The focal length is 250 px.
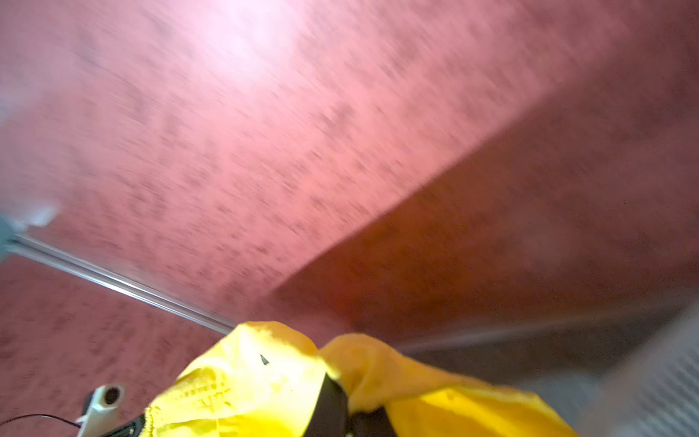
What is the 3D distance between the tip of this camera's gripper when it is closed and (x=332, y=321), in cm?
55.5

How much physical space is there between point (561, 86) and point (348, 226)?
246 mm

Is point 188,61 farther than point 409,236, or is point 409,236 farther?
point 409,236

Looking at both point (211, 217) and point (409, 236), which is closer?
point (409, 236)

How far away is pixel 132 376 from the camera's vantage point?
686 millimetres

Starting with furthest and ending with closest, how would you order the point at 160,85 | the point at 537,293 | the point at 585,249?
1. the point at 537,293
2. the point at 585,249
3. the point at 160,85

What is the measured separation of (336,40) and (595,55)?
181mm

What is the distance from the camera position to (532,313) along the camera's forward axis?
407mm

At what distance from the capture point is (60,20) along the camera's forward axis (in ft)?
0.708

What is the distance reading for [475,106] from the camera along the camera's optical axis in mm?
203

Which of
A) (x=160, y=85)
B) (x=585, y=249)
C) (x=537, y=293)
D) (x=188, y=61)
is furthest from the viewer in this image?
(x=537, y=293)

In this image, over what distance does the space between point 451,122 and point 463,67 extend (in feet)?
0.137

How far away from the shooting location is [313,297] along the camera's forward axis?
534 millimetres

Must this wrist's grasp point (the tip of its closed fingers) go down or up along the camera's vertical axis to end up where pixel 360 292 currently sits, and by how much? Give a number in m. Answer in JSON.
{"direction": "down", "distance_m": 0.094}

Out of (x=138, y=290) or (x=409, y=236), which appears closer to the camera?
(x=409, y=236)

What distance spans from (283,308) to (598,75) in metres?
0.645

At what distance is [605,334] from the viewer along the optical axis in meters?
0.353

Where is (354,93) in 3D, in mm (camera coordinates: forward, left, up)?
(213, -7, 97)

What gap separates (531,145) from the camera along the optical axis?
217 mm

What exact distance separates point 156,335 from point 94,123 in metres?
0.692

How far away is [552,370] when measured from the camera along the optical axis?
381 millimetres

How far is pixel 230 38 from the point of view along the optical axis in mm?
200

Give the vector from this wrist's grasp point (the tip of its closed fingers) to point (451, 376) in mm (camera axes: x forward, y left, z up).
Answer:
(8, -45, -13)

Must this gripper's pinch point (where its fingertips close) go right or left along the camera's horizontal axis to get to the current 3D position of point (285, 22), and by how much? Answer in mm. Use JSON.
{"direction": "left", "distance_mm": 44}

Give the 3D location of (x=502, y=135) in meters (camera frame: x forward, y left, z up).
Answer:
(0.215, -0.138, 0.064)

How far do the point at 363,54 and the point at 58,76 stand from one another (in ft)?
1.058

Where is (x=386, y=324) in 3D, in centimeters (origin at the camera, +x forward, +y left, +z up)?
(56.2, -9.5, -24.0)
